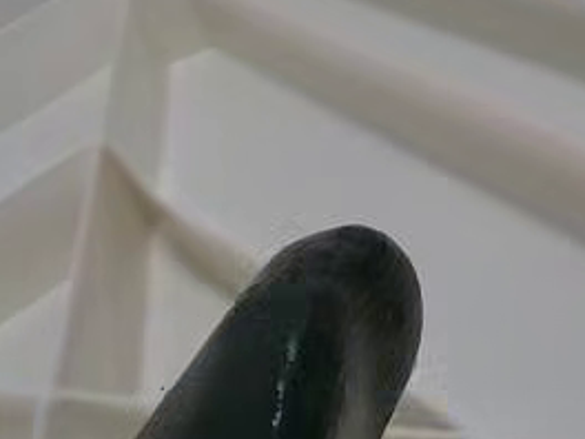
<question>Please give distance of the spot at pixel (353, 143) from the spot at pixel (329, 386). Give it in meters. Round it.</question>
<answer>Around 0.17 m.</answer>
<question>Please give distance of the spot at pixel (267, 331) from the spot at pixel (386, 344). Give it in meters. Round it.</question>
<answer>Around 0.02 m.</answer>
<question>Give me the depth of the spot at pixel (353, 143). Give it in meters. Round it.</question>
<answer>Around 0.23 m.</answer>
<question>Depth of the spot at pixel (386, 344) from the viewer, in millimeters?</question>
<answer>Around 88 mm.</answer>
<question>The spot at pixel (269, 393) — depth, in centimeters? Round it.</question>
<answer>Around 7 cm.</answer>
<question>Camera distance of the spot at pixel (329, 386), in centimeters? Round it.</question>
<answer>Around 7 cm.</answer>
